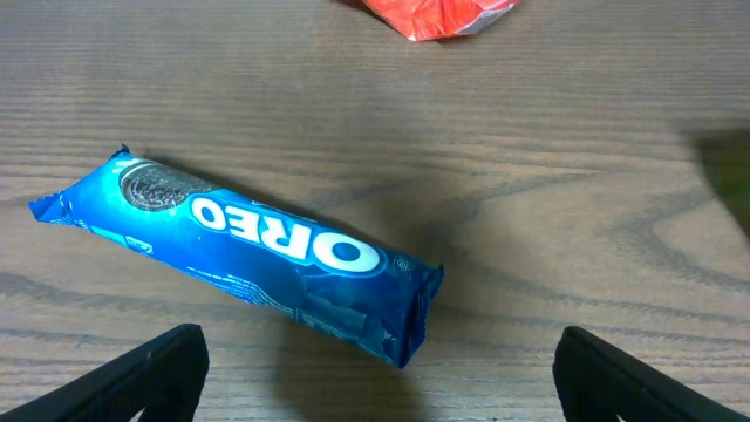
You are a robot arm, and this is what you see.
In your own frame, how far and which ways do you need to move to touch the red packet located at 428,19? I can touch the red packet located at 428,19 with my fingertips by moving 0.032 m to the right, 0.076 m up and 0.197 m forward.
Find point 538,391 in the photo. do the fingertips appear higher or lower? The fingertips are higher in the photo.
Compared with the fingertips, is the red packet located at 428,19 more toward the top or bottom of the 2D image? The red packet located at 428,19 is nearer the top of the 2D image than the fingertips.
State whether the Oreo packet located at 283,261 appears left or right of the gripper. Compared with the jaws, the Oreo packet located at 283,261 is off to the left.
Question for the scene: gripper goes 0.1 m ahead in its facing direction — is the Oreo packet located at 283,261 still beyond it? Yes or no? no
